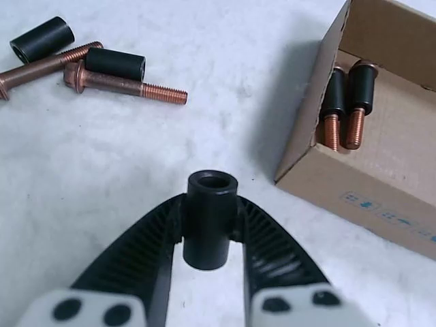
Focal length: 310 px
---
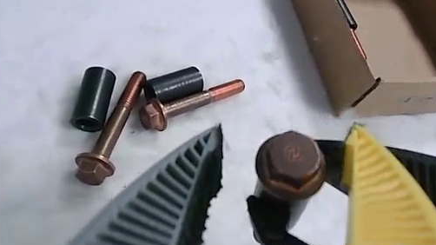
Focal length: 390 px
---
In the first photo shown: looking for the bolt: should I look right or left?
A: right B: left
B: left

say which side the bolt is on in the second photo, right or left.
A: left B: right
A: left

